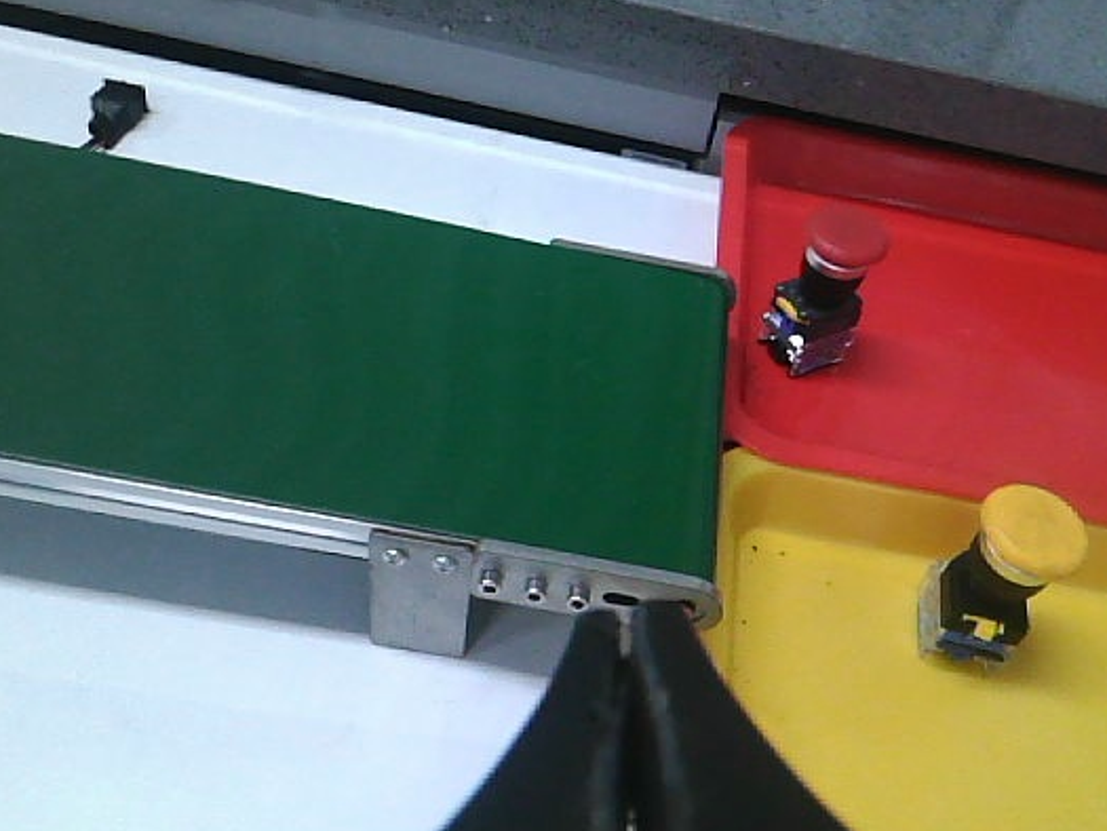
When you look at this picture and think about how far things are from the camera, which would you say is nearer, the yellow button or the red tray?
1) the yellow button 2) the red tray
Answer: 1
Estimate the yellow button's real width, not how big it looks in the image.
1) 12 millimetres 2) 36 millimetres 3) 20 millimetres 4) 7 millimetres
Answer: 2
